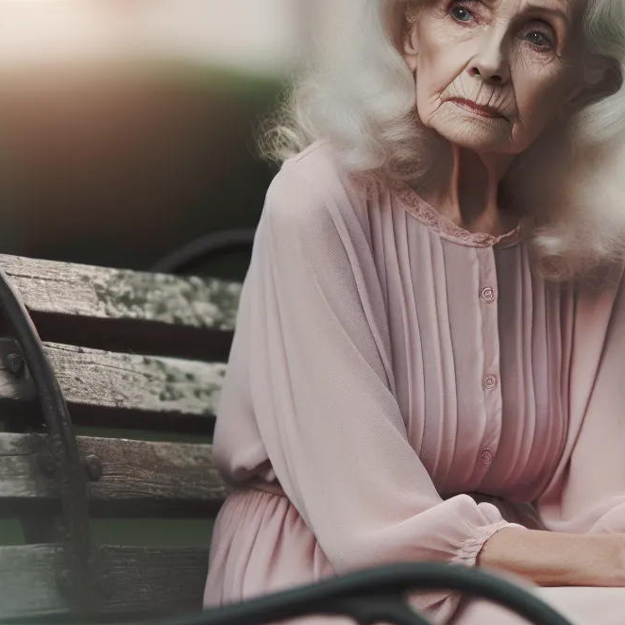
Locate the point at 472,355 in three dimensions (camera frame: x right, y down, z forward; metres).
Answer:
(0.27, 0.07, 2.82)

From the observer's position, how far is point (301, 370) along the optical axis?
104 inches

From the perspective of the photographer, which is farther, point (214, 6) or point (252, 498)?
point (214, 6)

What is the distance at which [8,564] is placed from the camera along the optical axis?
2.73 metres

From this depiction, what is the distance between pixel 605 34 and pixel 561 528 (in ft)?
2.79

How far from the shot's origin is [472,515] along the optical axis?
2.55 metres

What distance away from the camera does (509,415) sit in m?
2.86

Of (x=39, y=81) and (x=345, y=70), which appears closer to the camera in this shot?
(x=345, y=70)

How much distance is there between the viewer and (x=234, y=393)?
9.40 ft

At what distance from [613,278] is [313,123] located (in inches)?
23.8

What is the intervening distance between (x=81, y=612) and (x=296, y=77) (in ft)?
3.42

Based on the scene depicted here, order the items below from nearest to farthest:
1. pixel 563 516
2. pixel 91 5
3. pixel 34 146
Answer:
1. pixel 563 516
2. pixel 34 146
3. pixel 91 5

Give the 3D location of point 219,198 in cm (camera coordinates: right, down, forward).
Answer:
(-48, -59, 885)

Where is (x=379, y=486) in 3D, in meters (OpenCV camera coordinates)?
(0.10, 0.26, 2.54)

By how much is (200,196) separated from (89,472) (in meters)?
5.96

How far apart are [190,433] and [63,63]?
668 centimetres

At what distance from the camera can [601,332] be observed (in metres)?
2.99

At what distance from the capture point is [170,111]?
926 centimetres

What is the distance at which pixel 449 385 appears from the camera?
110 inches

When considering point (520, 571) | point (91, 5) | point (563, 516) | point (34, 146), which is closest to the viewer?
point (520, 571)

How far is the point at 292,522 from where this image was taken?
109 inches

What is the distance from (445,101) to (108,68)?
278 inches

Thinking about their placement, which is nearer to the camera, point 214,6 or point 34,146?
point 34,146
